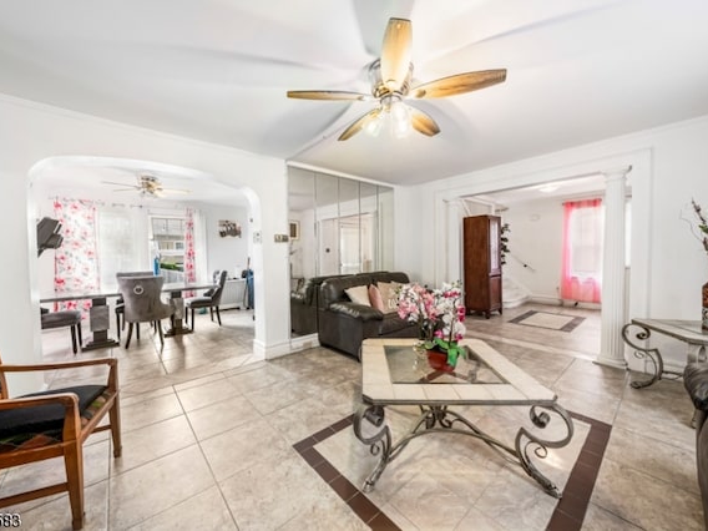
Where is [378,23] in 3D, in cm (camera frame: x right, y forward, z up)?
(12, 138, 119)

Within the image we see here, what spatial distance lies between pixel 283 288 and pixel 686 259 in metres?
4.10

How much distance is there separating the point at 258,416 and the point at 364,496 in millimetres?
1060

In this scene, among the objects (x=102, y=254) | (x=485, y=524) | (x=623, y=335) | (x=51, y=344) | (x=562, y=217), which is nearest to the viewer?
(x=485, y=524)

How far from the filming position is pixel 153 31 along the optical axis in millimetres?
1443

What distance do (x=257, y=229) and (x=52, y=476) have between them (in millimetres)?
2474

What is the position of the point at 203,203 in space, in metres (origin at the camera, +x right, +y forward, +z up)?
(-3.32, 6.19, 1.37)

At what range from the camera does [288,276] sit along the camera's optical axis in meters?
3.54

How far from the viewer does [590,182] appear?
190 inches

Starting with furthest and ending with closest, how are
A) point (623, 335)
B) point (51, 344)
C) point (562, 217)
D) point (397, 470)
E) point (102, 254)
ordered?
point (562, 217) > point (102, 254) > point (51, 344) > point (623, 335) > point (397, 470)

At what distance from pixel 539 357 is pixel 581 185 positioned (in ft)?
12.1

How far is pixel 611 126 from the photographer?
8.74 feet

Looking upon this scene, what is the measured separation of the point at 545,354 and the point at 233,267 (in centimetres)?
620

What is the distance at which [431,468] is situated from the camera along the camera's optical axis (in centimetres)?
161

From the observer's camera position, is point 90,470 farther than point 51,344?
No

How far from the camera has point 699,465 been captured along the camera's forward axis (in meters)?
1.23

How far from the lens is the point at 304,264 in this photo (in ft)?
13.4

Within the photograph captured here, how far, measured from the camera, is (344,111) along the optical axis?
88.9 inches

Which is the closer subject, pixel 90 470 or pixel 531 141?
pixel 90 470

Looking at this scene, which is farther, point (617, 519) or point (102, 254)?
point (102, 254)

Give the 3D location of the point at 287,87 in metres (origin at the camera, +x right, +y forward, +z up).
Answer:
(-0.46, 1.95, 1.23)

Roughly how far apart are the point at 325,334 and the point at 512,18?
329cm

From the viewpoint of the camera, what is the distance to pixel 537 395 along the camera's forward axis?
1.36 meters
